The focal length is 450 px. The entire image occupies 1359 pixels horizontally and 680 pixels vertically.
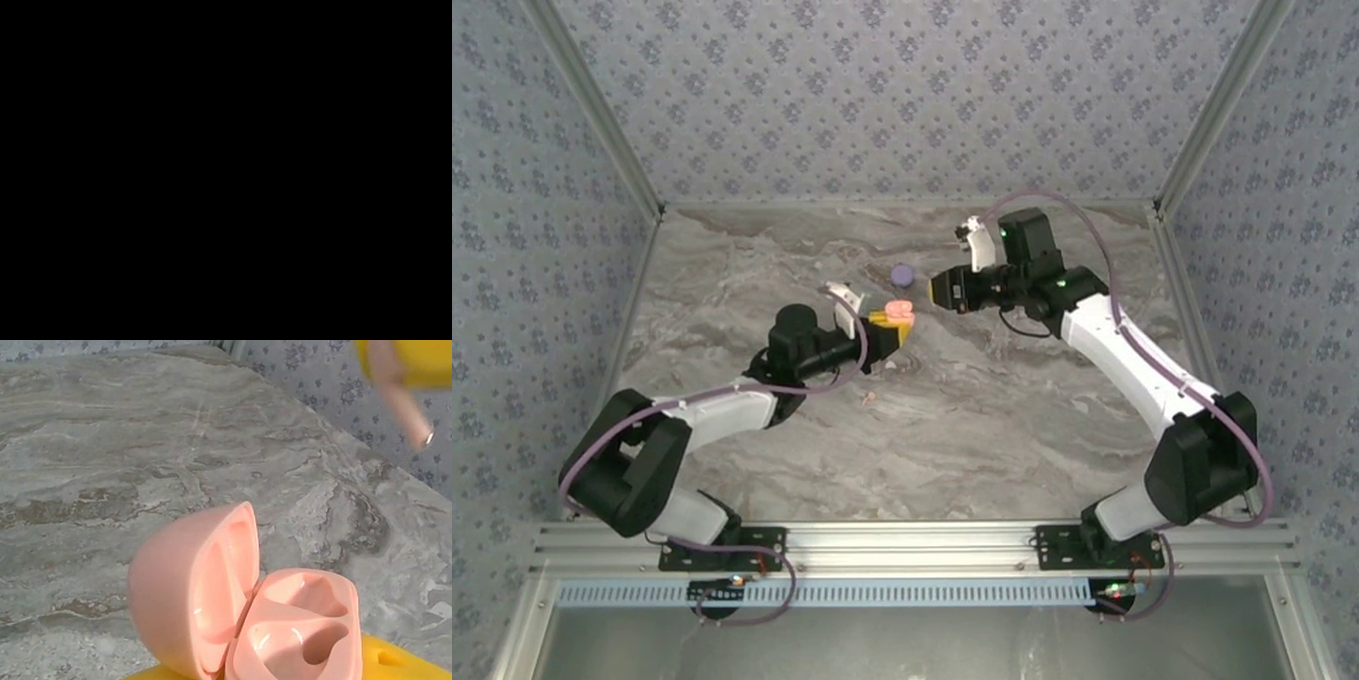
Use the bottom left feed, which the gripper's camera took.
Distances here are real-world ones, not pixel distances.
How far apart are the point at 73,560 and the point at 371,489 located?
36.2 centimetres

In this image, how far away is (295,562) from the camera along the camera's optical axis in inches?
15.77

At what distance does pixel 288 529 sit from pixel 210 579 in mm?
369

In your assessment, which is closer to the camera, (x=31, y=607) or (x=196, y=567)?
(x=196, y=567)

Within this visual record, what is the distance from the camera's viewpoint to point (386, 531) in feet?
1.588

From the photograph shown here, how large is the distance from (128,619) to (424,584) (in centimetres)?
29.0

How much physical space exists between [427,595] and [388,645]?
15.10 inches

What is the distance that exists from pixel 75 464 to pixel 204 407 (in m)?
0.208

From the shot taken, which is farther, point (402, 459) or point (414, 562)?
point (402, 459)

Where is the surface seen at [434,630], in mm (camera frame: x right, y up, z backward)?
(187, -109, -386)

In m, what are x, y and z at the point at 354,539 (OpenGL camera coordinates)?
(0.133, -0.031, -0.454)

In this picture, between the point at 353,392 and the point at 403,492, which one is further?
the point at 353,392

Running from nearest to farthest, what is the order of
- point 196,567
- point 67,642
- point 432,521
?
point 196,567, point 67,642, point 432,521

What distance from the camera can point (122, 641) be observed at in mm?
296

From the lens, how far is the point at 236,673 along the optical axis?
2.47 inches

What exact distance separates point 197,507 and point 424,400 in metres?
0.424

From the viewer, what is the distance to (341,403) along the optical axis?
727 mm

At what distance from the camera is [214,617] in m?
0.070

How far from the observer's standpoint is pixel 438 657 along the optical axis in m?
0.362

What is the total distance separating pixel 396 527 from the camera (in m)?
0.496

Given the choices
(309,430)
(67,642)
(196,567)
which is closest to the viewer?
(196,567)

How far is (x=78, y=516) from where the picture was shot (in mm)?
367

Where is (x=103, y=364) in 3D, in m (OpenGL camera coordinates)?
(-0.150, 0.181, -0.574)
